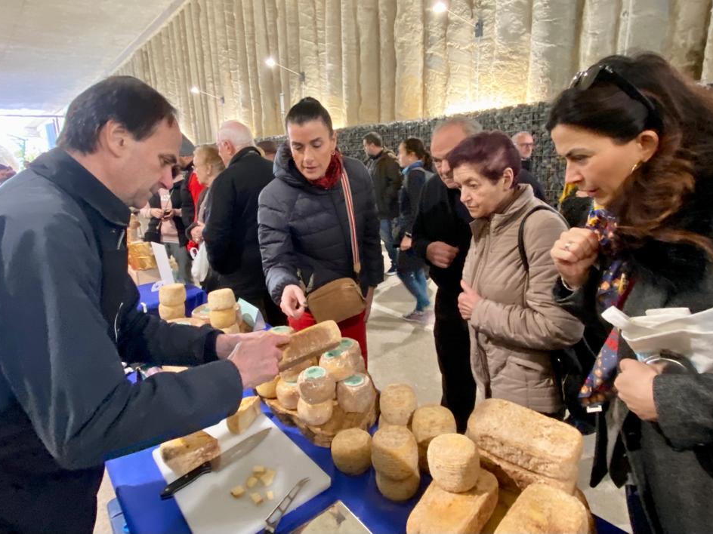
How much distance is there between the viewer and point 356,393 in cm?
114

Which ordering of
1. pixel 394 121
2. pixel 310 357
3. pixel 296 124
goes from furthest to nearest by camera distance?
1. pixel 394 121
2. pixel 296 124
3. pixel 310 357

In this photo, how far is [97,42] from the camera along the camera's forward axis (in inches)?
466

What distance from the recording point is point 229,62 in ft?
34.8

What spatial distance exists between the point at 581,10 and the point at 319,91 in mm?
5115

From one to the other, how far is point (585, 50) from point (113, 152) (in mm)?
4599

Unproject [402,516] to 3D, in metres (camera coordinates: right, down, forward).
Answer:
(0.10, 0.55, 0.90)

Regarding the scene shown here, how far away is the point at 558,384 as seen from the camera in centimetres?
147

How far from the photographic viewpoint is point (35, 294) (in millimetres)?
686

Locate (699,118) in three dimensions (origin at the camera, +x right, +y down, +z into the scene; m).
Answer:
(0.71, -0.31, 0.84)

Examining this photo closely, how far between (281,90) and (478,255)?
903 cm

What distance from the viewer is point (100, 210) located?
861mm

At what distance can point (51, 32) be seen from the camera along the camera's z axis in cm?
1024

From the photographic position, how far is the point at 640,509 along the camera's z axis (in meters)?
1.03

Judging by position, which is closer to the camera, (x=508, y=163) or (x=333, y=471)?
(x=333, y=471)

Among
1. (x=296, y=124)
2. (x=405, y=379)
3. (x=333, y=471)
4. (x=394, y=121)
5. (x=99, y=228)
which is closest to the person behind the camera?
(x=99, y=228)

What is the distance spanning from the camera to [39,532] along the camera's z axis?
926 millimetres

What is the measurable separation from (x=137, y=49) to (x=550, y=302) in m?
17.4

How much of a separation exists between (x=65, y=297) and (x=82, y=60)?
1646 cm

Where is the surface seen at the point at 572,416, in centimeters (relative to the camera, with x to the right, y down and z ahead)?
(81, 56, 154)

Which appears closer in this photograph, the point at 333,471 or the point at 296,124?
the point at 333,471

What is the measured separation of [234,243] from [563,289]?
1.91 metres

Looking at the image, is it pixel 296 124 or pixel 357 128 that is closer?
pixel 296 124
